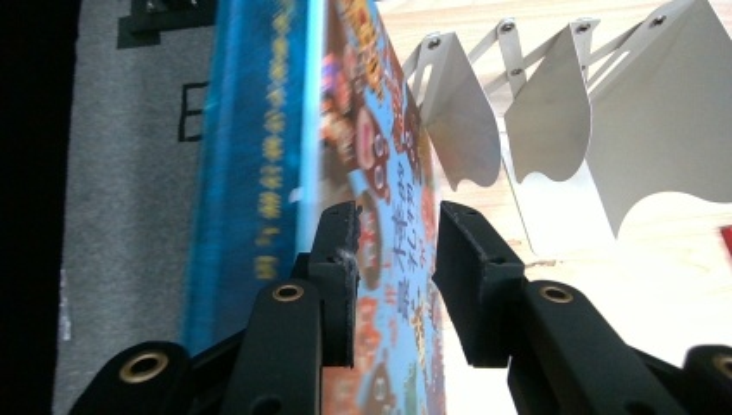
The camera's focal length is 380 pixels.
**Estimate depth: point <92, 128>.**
111.5 centimetres

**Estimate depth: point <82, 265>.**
100.6 centimetres

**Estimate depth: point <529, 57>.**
29.7 centimetres

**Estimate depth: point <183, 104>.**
113.4 centimetres

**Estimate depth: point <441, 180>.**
38.8 centimetres

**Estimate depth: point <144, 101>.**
113.9 centimetres

